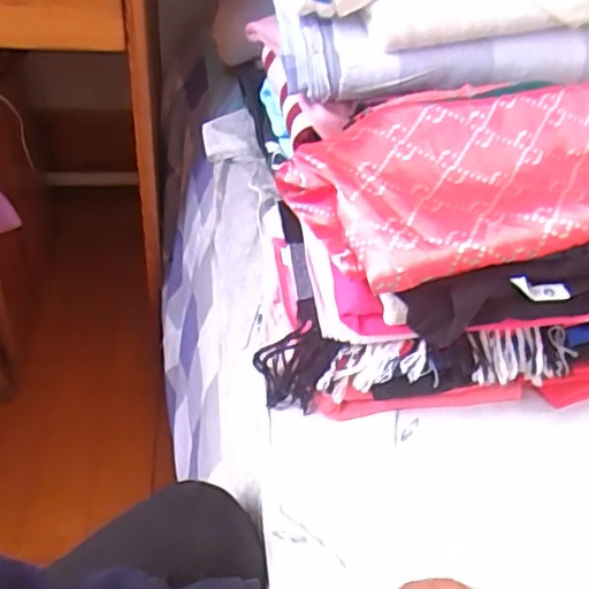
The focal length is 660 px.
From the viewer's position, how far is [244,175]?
0.81 m

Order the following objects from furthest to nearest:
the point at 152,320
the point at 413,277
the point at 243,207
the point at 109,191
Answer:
1. the point at 109,191
2. the point at 152,320
3. the point at 243,207
4. the point at 413,277

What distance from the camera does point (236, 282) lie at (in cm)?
70.7

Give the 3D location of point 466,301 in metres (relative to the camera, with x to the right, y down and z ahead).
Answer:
(0.124, 0.005, 0.477)

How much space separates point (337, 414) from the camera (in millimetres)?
556

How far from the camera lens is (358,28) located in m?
0.60

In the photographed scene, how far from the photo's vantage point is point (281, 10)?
2.042ft

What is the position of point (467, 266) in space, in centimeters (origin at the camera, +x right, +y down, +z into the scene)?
(12.2, -2.0, 46.5)

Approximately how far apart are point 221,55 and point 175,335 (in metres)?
0.41

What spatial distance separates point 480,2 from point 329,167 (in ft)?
0.73

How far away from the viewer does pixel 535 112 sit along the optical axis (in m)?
0.55

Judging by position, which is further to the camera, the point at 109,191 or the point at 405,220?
the point at 109,191

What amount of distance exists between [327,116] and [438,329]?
0.26m

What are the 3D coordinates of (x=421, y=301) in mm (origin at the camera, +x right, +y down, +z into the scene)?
(94, 5, 487)

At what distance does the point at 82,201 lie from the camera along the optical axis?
4.836 ft

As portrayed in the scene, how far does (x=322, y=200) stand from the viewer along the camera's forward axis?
55.7cm

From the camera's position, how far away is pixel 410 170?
20.24 inches

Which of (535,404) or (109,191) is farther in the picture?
(109,191)

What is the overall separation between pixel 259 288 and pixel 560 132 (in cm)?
31.4

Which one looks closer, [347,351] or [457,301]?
[457,301]

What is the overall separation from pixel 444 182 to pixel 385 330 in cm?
12.6

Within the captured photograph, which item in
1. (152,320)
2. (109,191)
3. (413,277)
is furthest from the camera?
(109,191)

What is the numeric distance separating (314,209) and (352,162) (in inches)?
2.17
